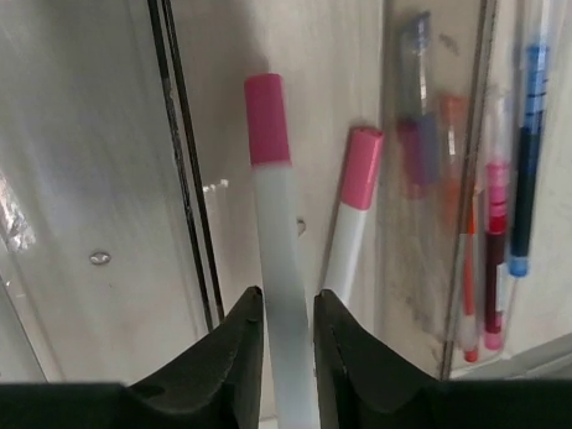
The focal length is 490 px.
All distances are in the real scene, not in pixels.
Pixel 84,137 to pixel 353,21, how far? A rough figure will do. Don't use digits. one hundred two millimetres
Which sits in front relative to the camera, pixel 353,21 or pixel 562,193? pixel 353,21
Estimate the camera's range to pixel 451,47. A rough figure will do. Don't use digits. one hundred eighty-four millimetres
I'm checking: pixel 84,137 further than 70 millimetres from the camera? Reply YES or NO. YES
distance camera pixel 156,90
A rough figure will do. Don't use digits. one hundred sixty-eight millimetres
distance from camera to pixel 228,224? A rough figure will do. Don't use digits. one hundred ninety-seven millimetres
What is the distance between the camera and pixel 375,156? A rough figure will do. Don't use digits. one hundred ninety-four millimetres
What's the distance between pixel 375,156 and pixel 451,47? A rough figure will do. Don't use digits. forty-nine millimetres
